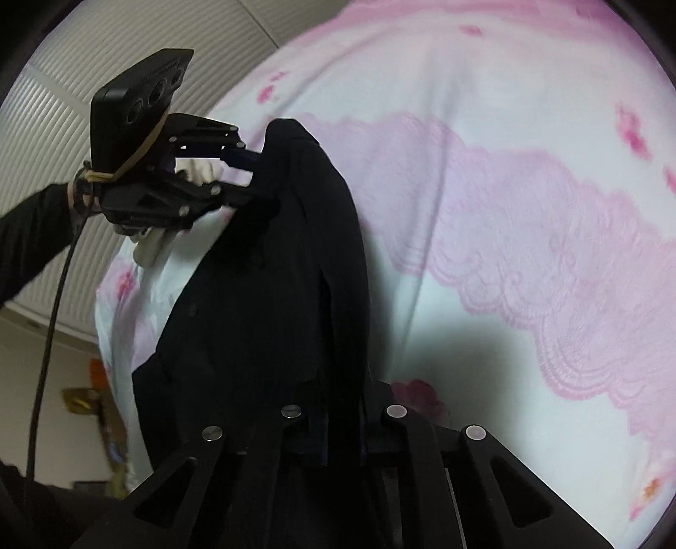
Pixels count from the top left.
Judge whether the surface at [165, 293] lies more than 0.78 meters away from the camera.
no
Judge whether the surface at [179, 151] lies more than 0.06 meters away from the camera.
yes
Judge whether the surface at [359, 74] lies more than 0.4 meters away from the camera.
no
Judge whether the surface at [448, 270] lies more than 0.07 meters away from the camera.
yes
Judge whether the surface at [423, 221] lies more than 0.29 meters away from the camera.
no
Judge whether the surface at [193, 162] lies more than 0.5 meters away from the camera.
no
